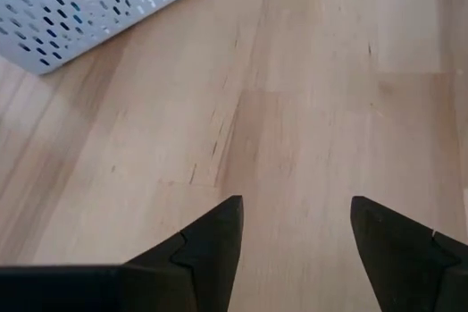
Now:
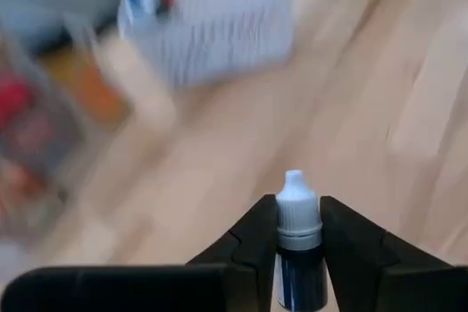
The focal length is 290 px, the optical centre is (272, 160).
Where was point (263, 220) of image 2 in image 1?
on the gripper
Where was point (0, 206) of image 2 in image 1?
out of view
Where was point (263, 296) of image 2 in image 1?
on the gripper
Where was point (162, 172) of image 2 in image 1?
[96, 218]
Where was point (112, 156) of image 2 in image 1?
[12, 220]
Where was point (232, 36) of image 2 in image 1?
out of view
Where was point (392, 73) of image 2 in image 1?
out of view
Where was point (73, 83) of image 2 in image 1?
out of view
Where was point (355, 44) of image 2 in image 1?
out of view
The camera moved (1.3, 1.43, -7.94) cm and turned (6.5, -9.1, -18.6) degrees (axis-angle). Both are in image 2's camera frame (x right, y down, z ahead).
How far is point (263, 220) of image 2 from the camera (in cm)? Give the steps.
In image 1: it moves with the camera, so can't triangulate
Depth by eye ≈ 8.3 cm
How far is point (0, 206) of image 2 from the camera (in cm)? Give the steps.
In image 1: out of view, so can't triangulate
Depth by eye ≈ 28.2 cm
